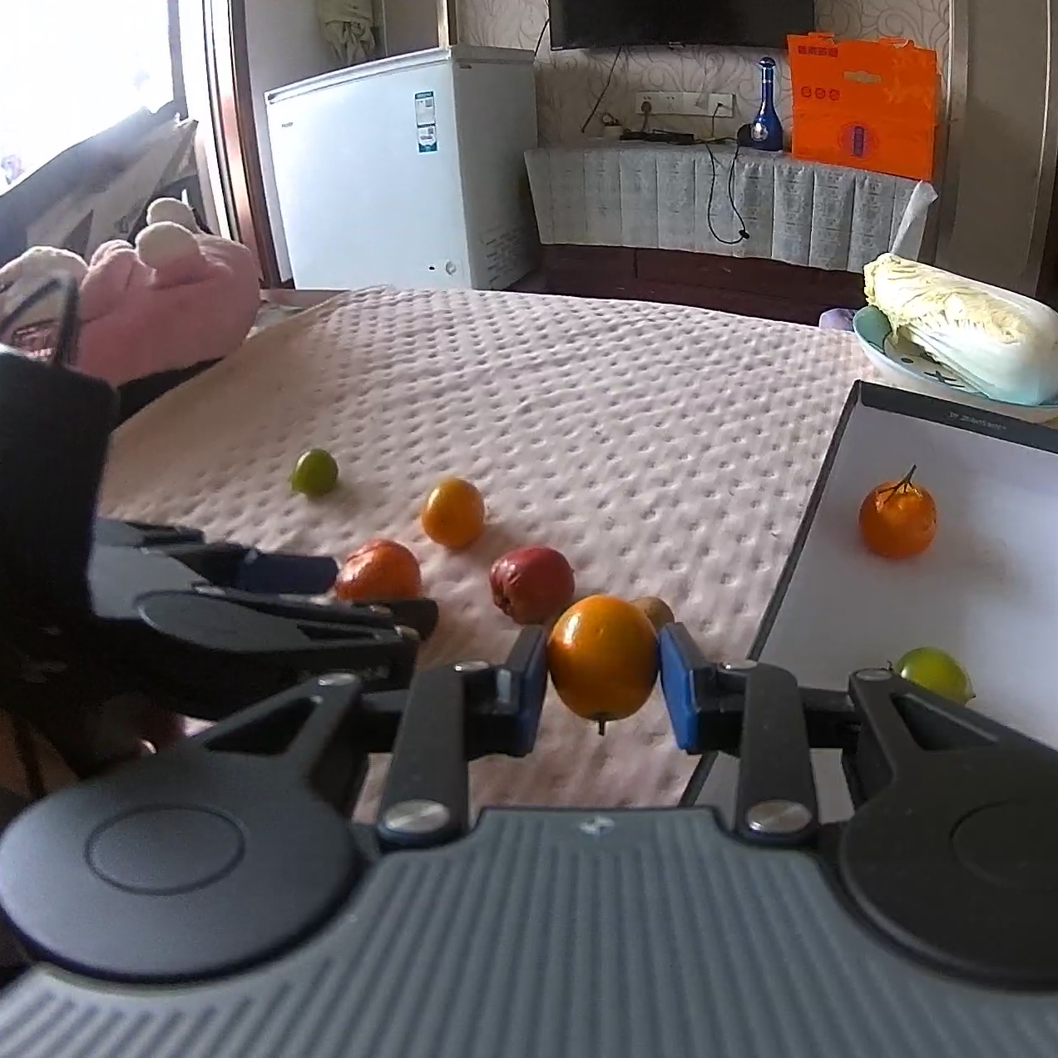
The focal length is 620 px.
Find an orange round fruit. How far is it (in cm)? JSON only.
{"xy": [453, 507], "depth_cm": 29.5}
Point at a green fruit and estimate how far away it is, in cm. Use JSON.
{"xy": [933, 669], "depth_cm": 19.5}
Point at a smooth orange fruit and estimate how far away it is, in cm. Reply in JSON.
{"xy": [379, 567], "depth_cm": 25.3}
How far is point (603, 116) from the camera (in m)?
1.984
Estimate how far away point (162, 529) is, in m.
0.205
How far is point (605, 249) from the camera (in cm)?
187.2
